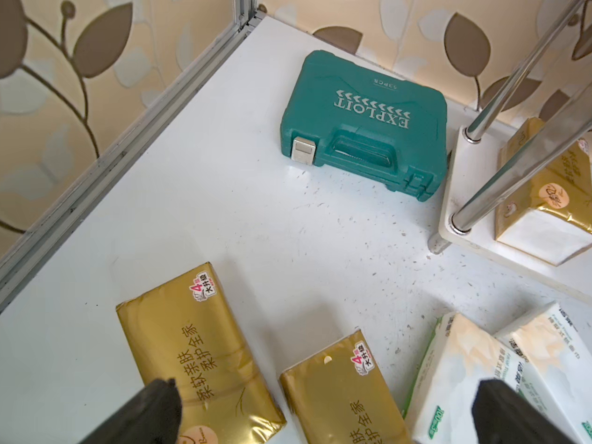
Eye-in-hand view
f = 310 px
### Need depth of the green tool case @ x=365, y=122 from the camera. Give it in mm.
458mm

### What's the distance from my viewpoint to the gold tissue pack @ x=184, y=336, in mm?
263mm

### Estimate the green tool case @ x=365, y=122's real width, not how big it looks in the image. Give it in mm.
237mm

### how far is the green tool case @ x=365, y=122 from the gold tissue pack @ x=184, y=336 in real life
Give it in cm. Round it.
34cm

